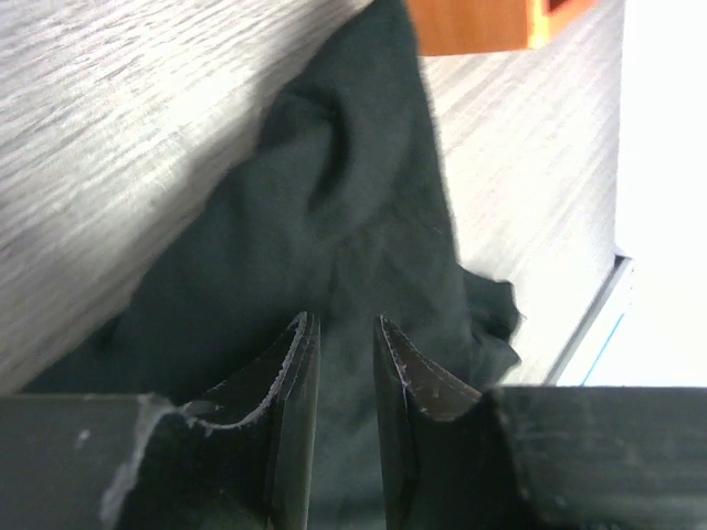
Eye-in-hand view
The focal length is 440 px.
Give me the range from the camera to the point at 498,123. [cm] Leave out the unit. 21.9
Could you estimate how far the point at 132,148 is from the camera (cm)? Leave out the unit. 10.6
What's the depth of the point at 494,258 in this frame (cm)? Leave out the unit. 25.6
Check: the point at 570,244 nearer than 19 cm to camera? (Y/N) N.
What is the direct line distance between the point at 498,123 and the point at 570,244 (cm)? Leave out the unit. 16.4
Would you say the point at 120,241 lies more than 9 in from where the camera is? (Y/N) N.
